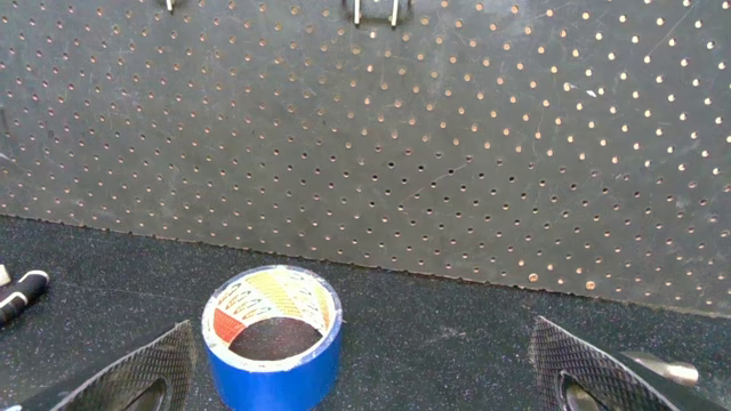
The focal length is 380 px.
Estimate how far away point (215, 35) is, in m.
0.31
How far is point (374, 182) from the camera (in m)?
0.33
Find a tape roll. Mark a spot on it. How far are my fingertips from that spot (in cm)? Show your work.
Where the fingertips would meet: at (364, 324), depth ≈ 9.9 cm
Tape roll: at (275, 308), depth ≈ 30.3 cm
Ahead = object depth − fingertip depth = 30.3 − 9.9 = 20.4 cm
Right of the fingertips ≈ -7.1 cm
Down from the fingertips ≈ 5.0 cm
Straight-line distance = √(ahead² + right² + down²) = √(20.4² + (-7.1)² + 5.0²) = 22.2 cm
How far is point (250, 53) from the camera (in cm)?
30.6
